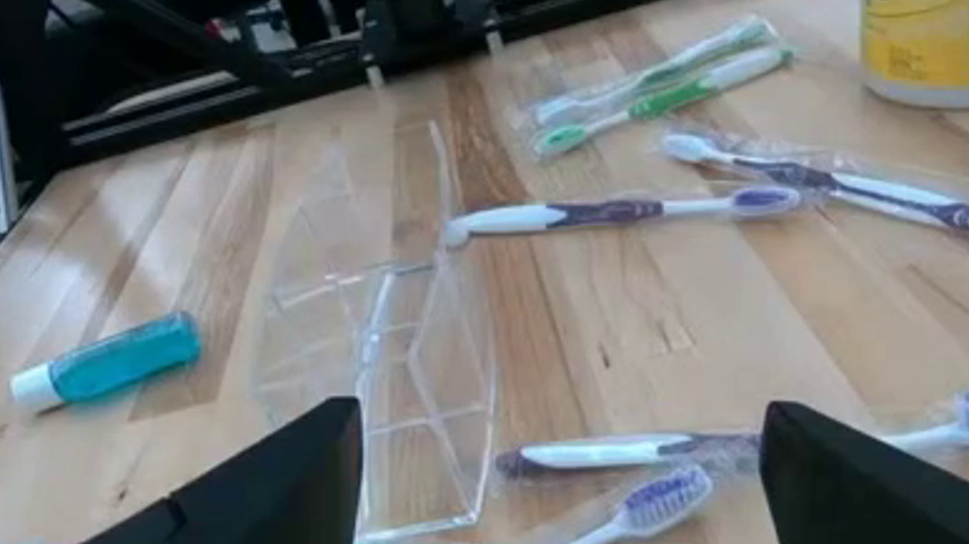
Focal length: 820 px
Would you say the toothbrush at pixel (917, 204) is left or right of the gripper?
right
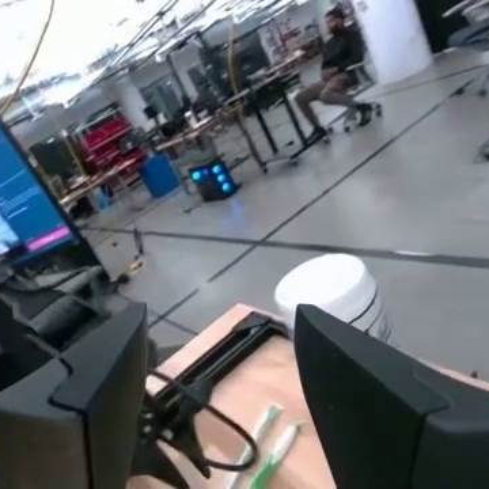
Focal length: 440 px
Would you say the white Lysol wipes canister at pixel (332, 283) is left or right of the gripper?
right
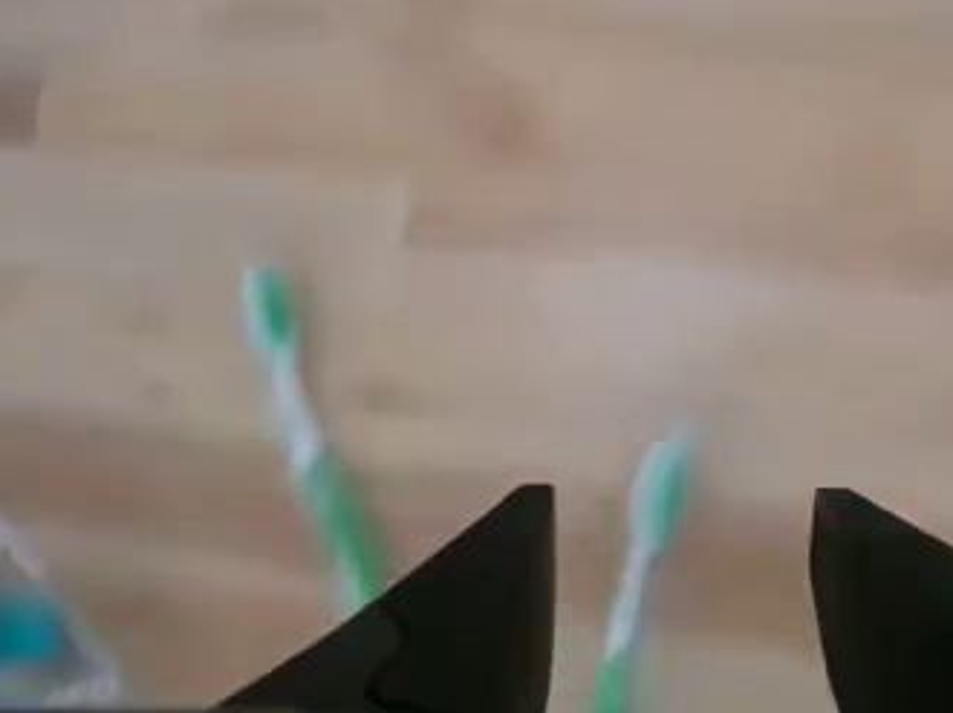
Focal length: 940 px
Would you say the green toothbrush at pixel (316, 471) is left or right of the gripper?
left
